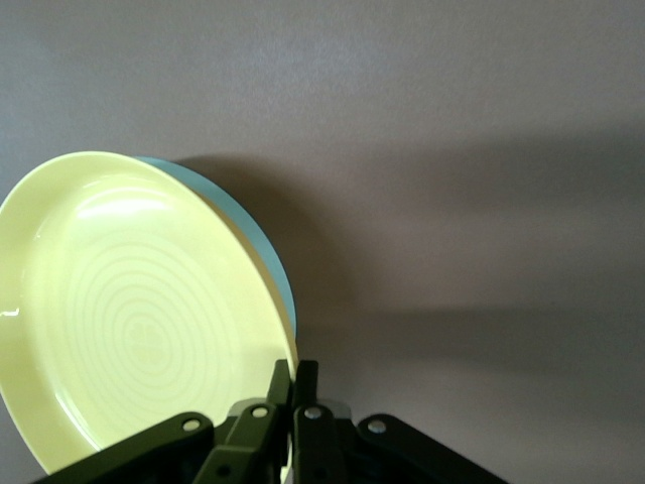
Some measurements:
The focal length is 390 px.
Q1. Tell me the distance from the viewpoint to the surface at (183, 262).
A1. 6.9 in.

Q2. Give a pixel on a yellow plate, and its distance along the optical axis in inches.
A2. (141, 312), 7.6 in

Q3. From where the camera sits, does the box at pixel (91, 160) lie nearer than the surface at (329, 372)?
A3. Not found.

